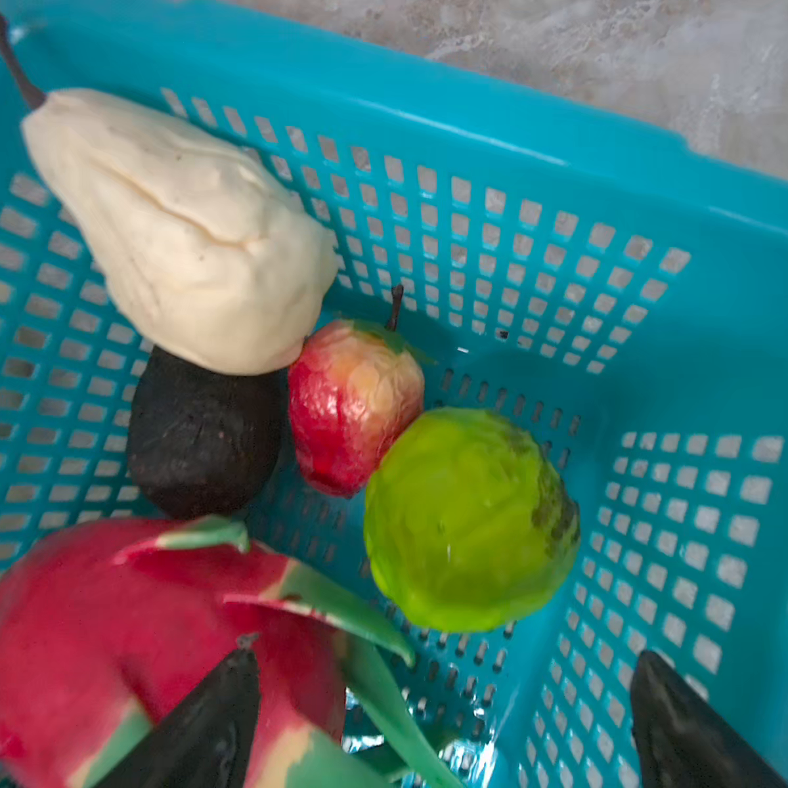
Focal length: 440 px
Set the gripper width for the green fruit @ (470, 521): how wide is it (m)? Answer in a sentence. Answer: The true width of the green fruit @ (470, 521) is 0.069 m.
How far off is the green fruit @ (470, 521) from whoever took this picture (m)? Answer in a sentence. Answer: In camera coordinates, the green fruit @ (470, 521) has a depth of 0.130 m.
